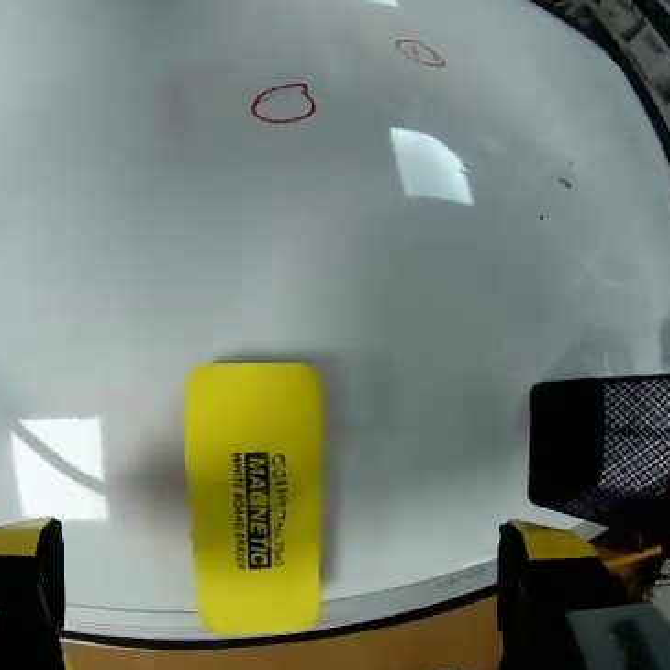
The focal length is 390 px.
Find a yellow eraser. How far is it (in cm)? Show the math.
Location: (254, 415)
Edges: (191, 499), (322, 499)
Size in pixels = 322 - 191 = 131 px
Actual size: about 4.7 cm
Distance from the camera = focal length * actual size / size in pixels = 390 * 4.7 / 131 = 14.0 cm
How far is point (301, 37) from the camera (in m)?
0.18
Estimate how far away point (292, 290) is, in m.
0.17
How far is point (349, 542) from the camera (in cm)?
16.3
